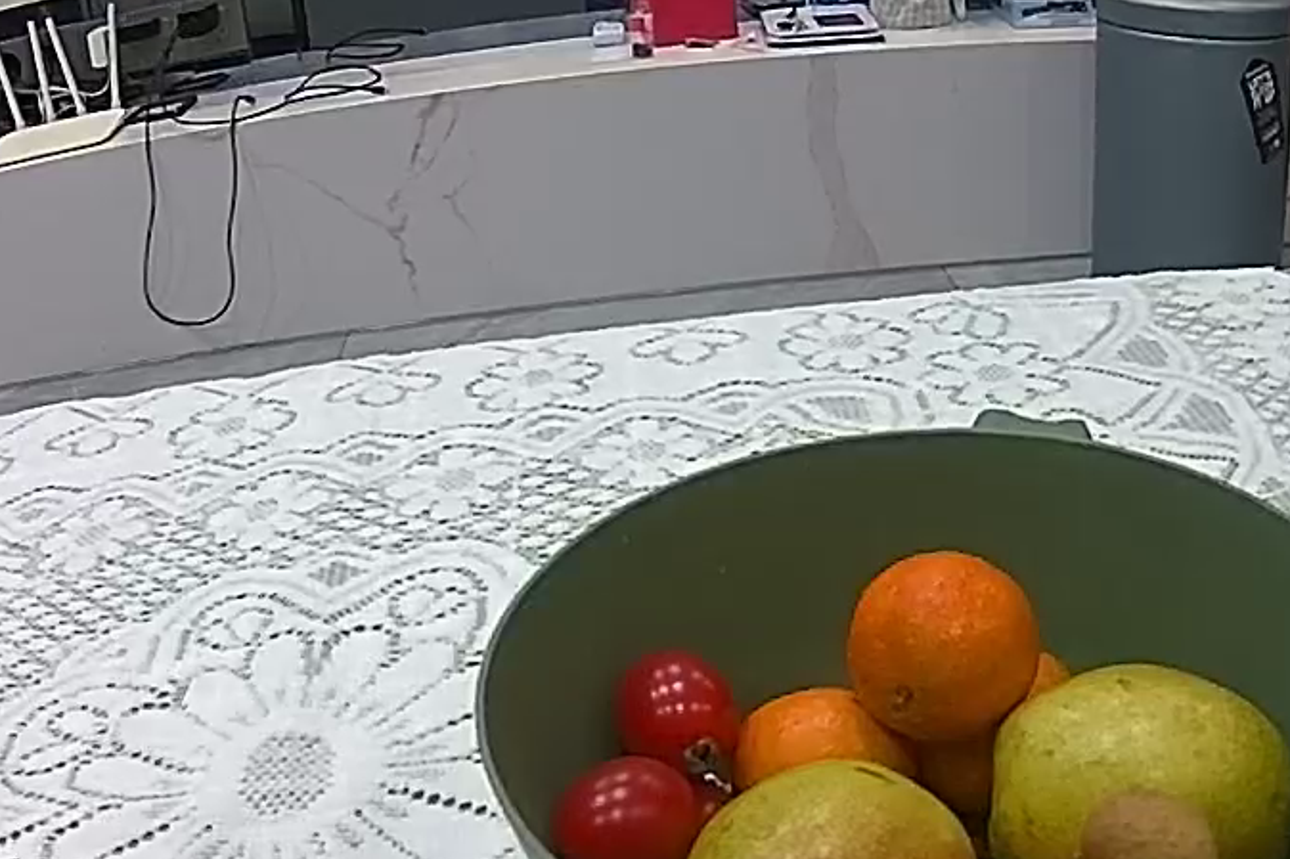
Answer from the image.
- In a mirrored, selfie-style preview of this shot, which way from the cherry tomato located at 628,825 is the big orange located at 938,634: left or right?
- Left.
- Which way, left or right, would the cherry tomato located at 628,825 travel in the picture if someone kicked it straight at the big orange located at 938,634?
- Right.
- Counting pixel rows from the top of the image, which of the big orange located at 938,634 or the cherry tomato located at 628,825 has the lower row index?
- The big orange.
